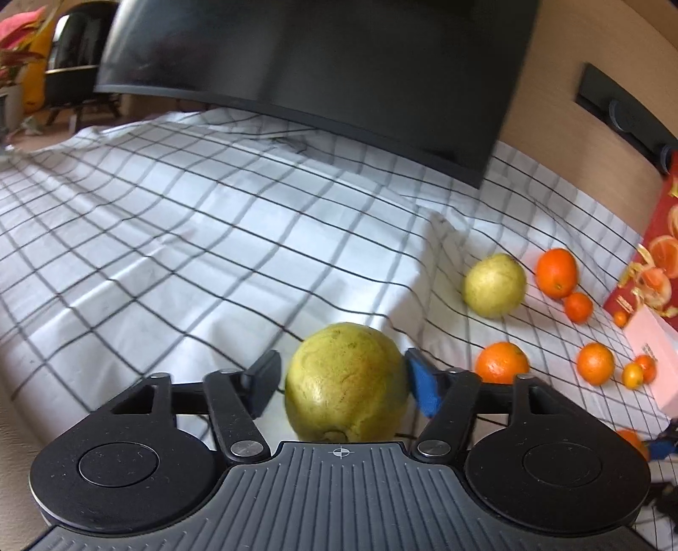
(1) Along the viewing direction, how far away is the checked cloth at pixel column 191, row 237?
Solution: 257 millimetres from the camera.
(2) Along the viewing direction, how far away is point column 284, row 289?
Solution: 230 millimetres from the camera.
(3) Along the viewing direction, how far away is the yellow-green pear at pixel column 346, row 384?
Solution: 107 millimetres from the camera.
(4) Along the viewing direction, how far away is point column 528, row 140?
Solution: 432 millimetres from the camera.
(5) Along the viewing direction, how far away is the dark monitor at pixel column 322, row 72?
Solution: 354 millimetres from the camera.
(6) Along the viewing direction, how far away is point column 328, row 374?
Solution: 109 millimetres from the camera.
